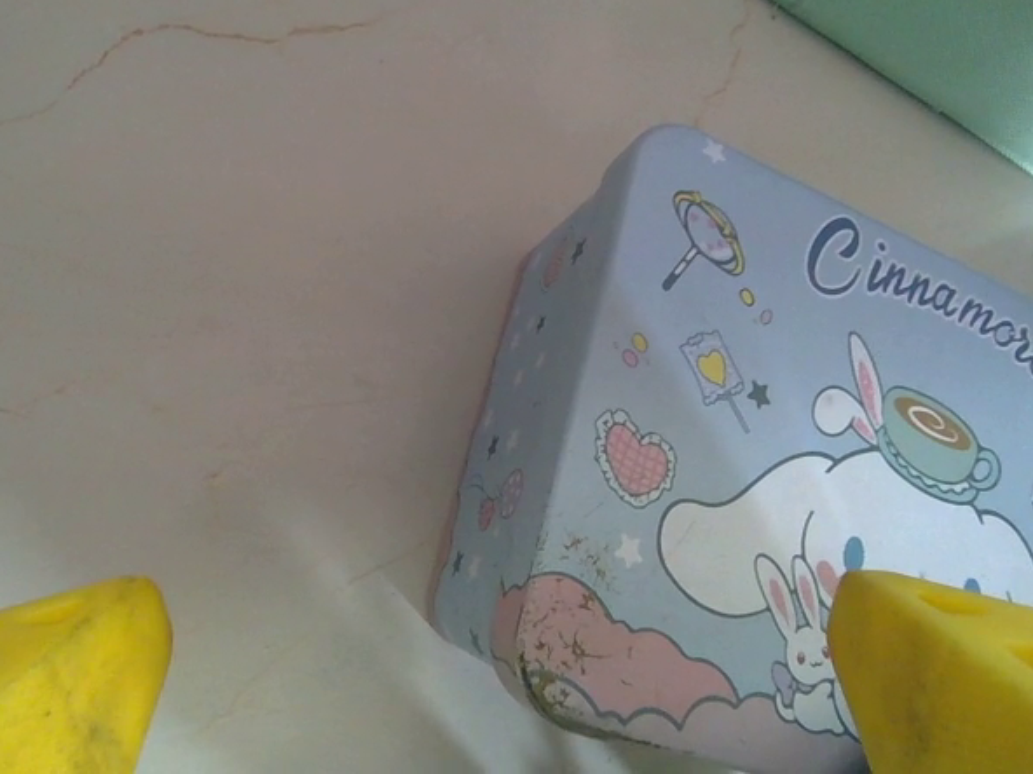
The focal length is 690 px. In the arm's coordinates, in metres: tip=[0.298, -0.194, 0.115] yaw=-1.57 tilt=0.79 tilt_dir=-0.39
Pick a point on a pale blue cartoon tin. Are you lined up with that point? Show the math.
Pale blue cartoon tin: pixel (747, 443)
Spot straight below the gripper: (363, 578)
Error right in the picture ≈ 0.065 m
Error up in the picture ≈ 0.028 m
Picture right, in the arm's axes = (cos(yaw), sin(yaw)) = (cos(-1.57), sin(-1.57)) = (0.001, -1.000)
Picture up, in the arm's axes = (-sin(yaw), cos(yaw)) = (1.000, 0.001)
Move = error right × picture right + error up × picture up = 0.065 × (0.001, -1.000) + 0.028 × (1.000, 0.001) = (0.028, -0.065) m
Target = tip + move = (0.298, -0.194) + (0.028, -0.065) = (0.326, -0.259) m
Length of the move = √(0.028² + (-0.065)²) = 0.071 m
Lined up (within 0.02 m)? 0.071 ≥ 0.02, so no
